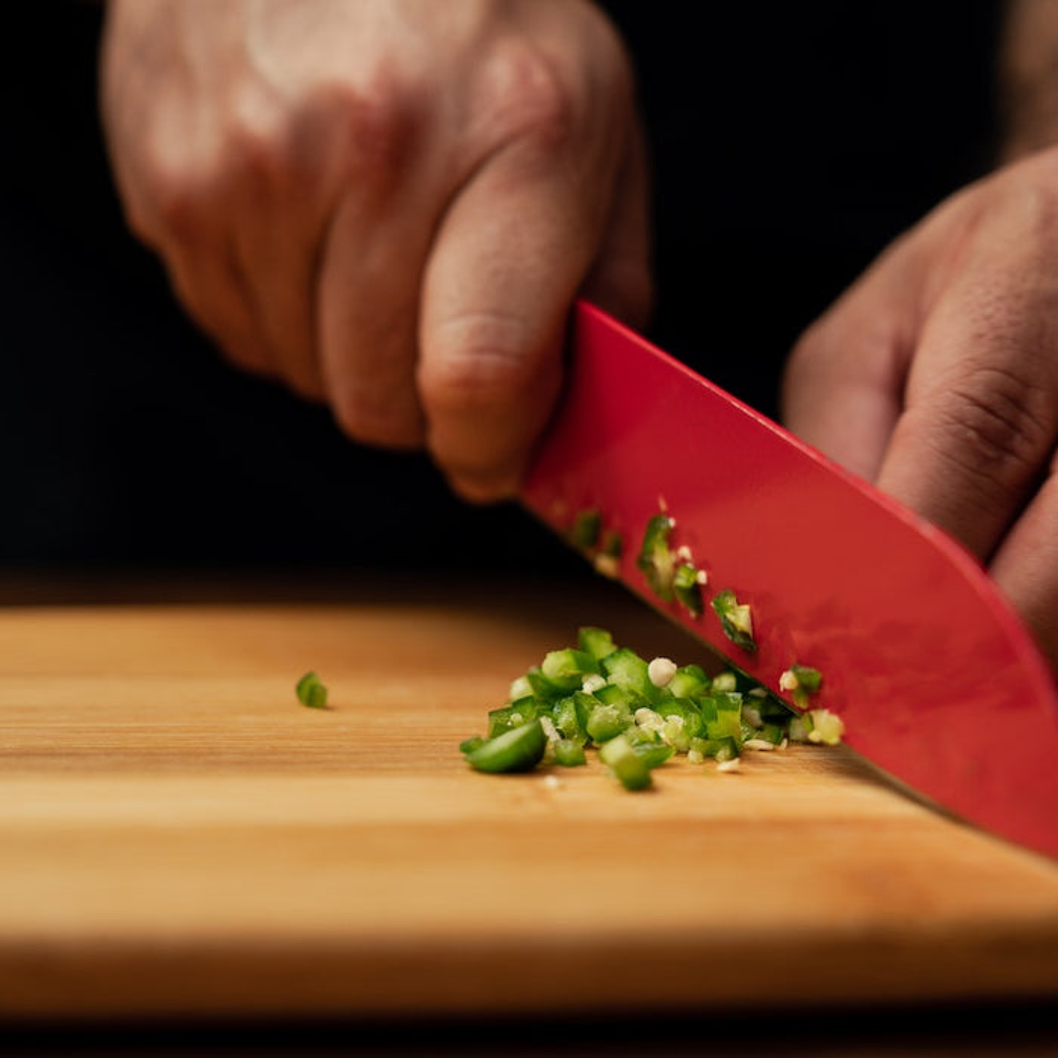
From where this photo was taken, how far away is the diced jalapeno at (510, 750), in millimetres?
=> 309
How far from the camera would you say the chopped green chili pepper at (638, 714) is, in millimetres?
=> 329
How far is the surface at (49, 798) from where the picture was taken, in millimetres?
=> 296
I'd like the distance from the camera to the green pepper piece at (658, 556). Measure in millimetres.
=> 356
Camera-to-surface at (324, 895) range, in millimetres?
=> 267
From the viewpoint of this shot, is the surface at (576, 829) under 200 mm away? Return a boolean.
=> False
